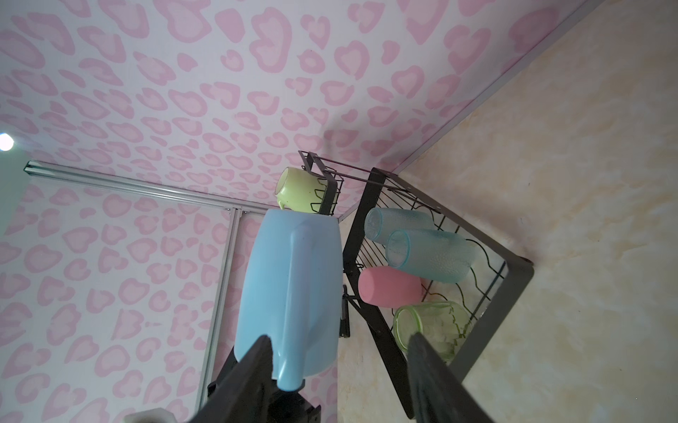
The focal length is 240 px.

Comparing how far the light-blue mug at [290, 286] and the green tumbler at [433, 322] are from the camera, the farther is the green tumbler.
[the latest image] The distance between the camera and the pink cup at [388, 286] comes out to 431mm.
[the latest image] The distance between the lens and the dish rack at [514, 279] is 282mm.
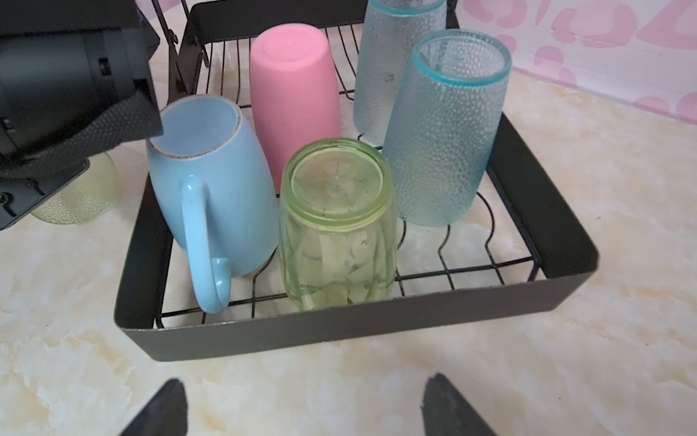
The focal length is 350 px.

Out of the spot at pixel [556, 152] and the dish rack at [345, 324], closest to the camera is the dish rack at [345, 324].
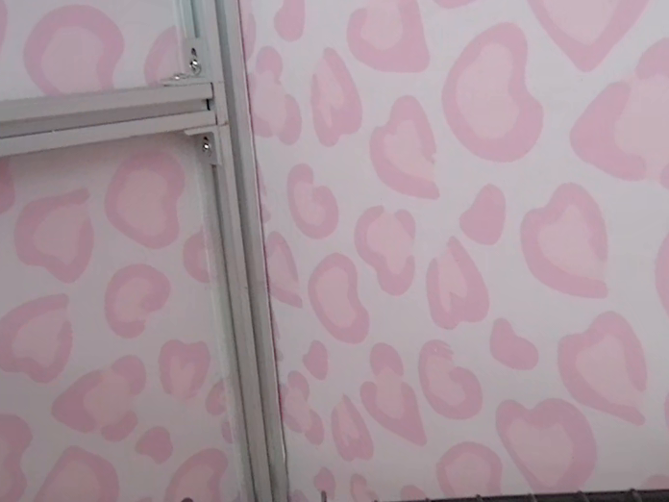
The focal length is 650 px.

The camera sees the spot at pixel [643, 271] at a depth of 350mm.
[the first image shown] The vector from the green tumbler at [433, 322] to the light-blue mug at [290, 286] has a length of 273mm.
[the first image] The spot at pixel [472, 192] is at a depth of 414mm.
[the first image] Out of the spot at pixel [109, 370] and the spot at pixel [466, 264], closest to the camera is the spot at pixel [466, 264].
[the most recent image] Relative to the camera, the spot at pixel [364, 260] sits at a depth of 502mm.
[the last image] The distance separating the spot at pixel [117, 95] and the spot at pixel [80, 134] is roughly 39mm.
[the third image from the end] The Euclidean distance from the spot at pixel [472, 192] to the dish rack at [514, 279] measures 172mm.
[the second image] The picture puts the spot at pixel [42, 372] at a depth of 234mm.
